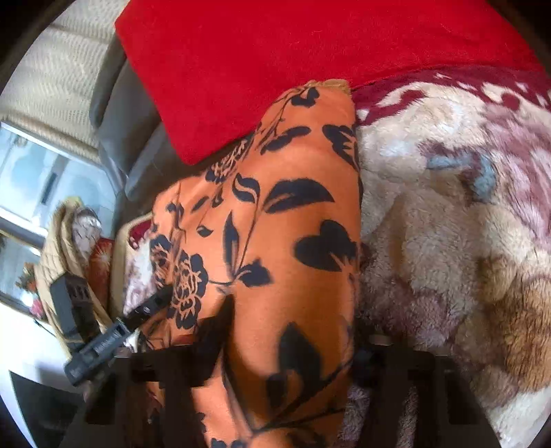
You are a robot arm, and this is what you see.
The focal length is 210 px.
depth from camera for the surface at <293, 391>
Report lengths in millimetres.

Approximately 64 millimeters

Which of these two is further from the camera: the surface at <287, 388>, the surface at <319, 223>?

The surface at <319, 223>

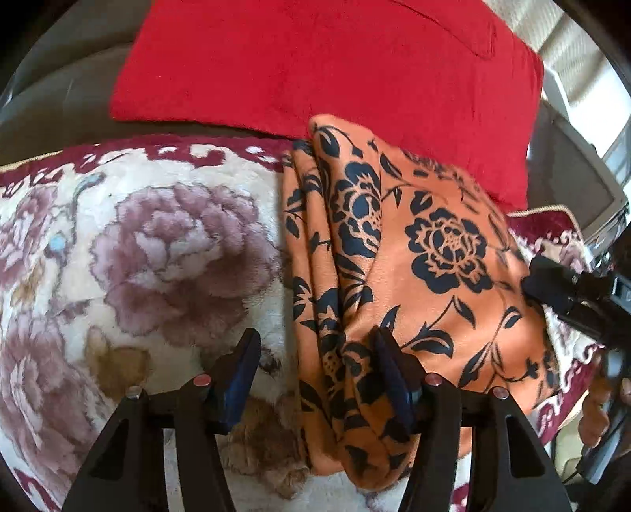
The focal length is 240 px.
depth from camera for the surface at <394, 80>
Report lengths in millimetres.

Approximately 260 millimeters

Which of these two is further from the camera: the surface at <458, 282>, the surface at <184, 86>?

The surface at <184, 86>

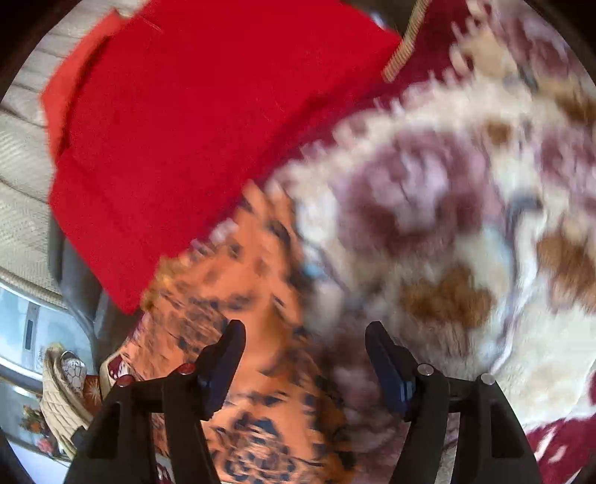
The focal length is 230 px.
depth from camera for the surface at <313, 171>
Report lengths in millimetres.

Approximately 247 millimeters

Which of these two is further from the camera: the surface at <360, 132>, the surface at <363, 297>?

The surface at <360, 132>

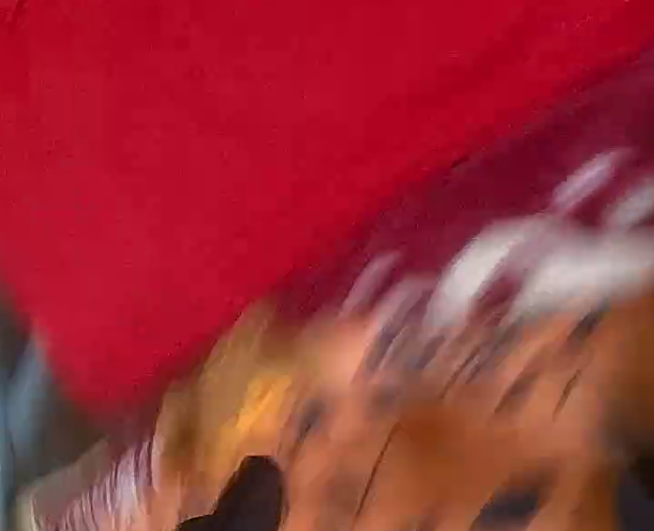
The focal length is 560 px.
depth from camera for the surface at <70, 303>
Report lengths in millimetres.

Approximately 466 millimeters

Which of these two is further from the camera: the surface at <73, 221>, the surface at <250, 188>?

The surface at <73, 221>

